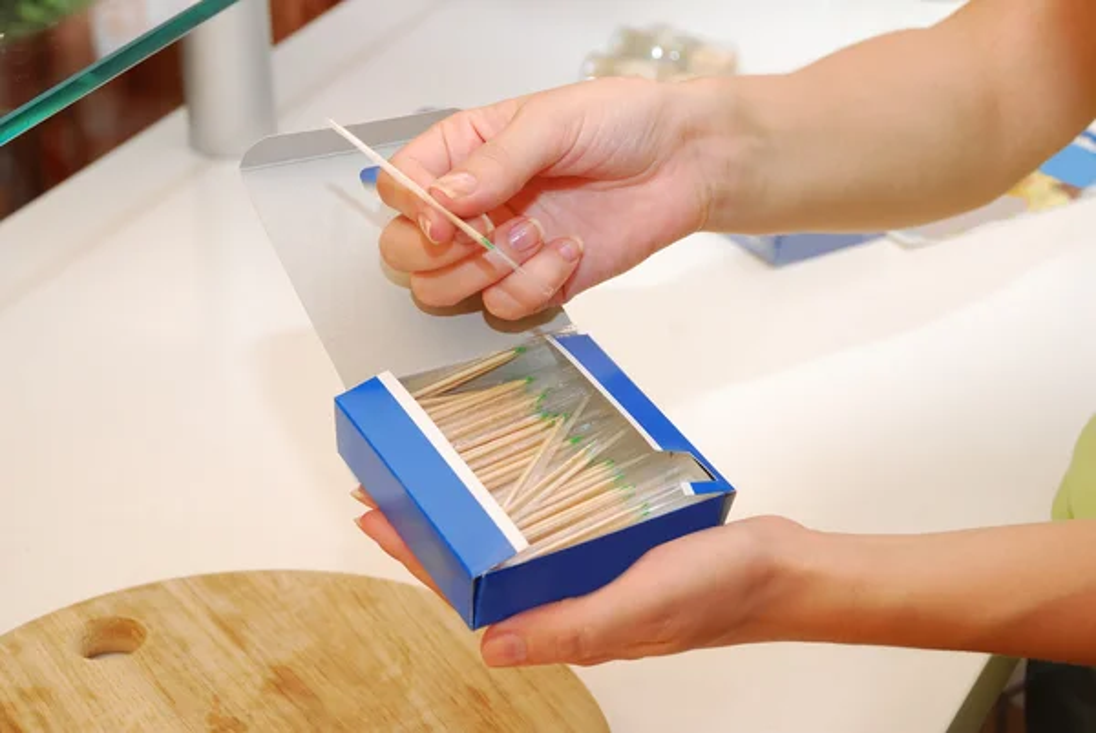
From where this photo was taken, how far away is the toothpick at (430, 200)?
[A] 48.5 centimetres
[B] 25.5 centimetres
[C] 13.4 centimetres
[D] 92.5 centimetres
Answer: A
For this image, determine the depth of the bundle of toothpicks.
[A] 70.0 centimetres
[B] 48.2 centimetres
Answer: B
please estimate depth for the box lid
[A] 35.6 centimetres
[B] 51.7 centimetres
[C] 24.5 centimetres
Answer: B
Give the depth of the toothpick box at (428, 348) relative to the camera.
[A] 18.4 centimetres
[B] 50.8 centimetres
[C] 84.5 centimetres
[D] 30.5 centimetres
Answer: B
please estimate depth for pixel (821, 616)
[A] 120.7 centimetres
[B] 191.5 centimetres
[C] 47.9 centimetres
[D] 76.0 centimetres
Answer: C
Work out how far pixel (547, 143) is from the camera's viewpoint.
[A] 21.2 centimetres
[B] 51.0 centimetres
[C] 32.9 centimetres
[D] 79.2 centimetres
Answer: B
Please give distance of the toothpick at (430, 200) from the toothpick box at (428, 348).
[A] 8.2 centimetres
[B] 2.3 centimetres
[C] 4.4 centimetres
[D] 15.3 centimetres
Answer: C
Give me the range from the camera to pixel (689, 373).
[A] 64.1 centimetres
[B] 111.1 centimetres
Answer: A
